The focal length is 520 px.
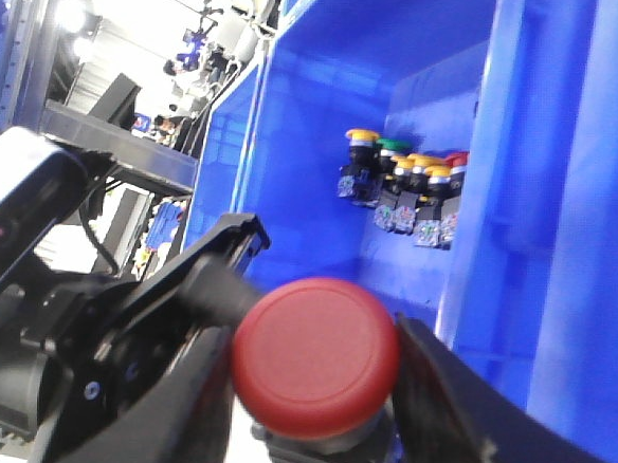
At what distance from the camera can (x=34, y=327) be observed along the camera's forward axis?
167 millimetres

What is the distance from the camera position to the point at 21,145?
17.2 cm

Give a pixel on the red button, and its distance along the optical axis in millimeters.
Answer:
[316,355], 103 millimeters

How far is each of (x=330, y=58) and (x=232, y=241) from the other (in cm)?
43.5

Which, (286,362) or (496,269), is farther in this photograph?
(496,269)

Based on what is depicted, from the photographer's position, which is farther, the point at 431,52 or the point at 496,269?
the point at 431,52

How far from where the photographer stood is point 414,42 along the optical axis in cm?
48.8

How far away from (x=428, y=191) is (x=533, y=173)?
0.289 m

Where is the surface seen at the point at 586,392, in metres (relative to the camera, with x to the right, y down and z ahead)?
(0.072, 0.042, 0.136)

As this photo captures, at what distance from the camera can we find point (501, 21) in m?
0.199

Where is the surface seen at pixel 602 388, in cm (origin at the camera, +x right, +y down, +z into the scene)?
(7.6, 4.0, 13.5)

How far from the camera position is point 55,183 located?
0.178 m

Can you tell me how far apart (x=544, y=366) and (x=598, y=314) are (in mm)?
20

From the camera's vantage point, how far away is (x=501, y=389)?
200mm

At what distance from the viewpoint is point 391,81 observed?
59.5 cm

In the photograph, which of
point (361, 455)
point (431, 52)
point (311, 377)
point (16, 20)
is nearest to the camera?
point (311, 377)

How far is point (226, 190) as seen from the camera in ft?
3.331

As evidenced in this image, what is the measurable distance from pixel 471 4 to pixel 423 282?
0.235m
